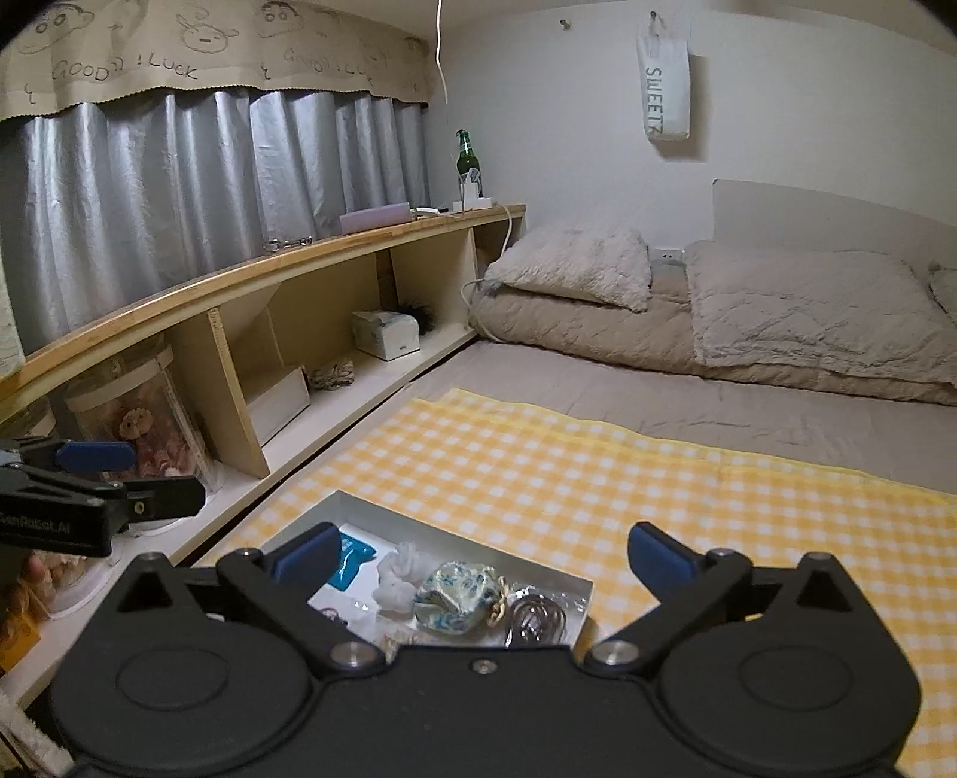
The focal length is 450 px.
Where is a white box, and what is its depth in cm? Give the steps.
Pixel: (387, 336)
Edge pixels: (385, 311), (385, 360)
Span in pixels = 360 - 311 = 49 px
Real span: about 10.6 cm
Distance from the camera = focal length * real span / span in pixels = 450 * 10.6 / 49 = 97.3 cm
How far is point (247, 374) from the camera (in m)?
0.716
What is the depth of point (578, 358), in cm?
96.3
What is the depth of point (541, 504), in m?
0.560
